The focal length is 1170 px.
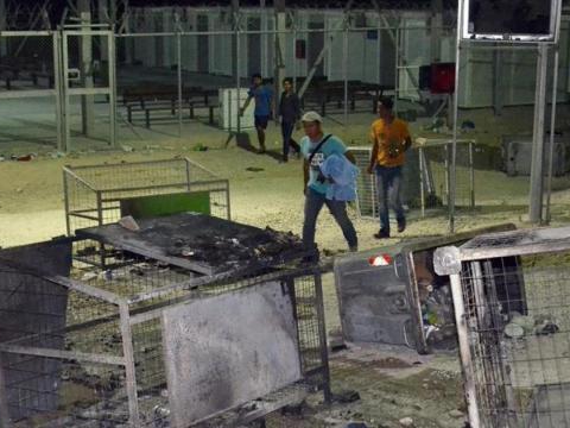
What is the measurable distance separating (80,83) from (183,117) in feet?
13.5

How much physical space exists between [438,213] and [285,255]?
8.26 m

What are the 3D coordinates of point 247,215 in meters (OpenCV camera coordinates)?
(-0.50, 0.02, 15.67)

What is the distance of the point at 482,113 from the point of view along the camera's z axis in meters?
28.1

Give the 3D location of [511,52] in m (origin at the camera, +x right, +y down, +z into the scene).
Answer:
(5.54, -3.94, 28.54)

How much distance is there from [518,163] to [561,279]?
12253mm

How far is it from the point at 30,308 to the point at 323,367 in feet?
6.38

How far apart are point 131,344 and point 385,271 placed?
261 cm

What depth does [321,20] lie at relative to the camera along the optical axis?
3427 centimetres

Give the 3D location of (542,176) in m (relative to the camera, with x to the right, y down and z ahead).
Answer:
(3.08, -0.45, 13.97)

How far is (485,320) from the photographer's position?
5310mm

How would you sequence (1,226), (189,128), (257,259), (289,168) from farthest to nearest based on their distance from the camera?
1. (189,128)
2. (289,168)
3. (1,226)
4. (257,259)

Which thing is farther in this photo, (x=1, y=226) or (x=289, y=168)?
(x=289, y=168)

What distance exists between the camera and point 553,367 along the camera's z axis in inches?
322

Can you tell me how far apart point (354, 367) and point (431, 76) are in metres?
16.1

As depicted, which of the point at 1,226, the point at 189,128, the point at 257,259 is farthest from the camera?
the point at 189,128

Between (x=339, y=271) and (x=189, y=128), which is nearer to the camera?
(x=339, y=271)

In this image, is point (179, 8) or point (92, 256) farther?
point (179, 8)

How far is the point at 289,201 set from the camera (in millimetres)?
16736

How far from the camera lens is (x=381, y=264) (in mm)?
8310

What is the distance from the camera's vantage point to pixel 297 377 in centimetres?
722

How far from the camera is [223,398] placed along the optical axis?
664 centimetres

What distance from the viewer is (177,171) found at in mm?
18984
